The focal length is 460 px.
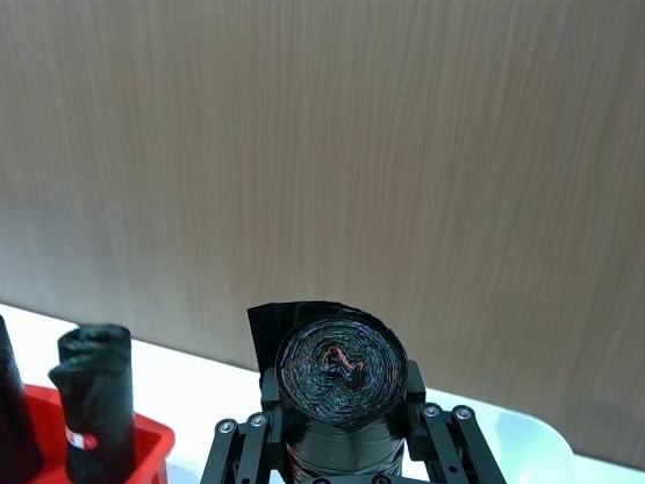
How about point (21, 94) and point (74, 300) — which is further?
point (74, 300)

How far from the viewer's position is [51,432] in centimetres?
39.9

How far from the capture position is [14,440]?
0.371 meters

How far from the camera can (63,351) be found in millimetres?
310

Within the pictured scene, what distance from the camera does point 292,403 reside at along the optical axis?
13.0 cm

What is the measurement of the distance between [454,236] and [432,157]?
72mm

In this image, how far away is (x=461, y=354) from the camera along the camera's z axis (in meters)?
0.440

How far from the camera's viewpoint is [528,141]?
344 mm

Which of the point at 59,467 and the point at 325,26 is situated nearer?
the point at 325,26

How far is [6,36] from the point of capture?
454 millimetres

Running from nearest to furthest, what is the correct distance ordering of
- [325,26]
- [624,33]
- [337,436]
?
[337,436] < [624,33] < [325,26]

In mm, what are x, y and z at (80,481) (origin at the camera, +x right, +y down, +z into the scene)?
(-175, 173, 333)

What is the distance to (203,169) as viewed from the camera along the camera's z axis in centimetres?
44.5

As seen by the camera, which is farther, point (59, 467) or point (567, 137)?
point (59, 467)

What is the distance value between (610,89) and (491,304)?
0.196 m

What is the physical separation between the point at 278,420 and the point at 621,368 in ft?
1.243

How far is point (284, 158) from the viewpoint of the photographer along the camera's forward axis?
16.35 inches

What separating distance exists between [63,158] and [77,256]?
120mm

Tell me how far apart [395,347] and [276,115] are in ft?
0.995

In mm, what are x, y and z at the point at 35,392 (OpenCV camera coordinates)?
(-245, 129, 393)

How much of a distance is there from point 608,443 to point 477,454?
40.4cm

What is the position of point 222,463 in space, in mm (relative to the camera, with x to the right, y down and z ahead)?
(-28, 62, 128)

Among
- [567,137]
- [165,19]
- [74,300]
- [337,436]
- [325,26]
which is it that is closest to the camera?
[337,436]
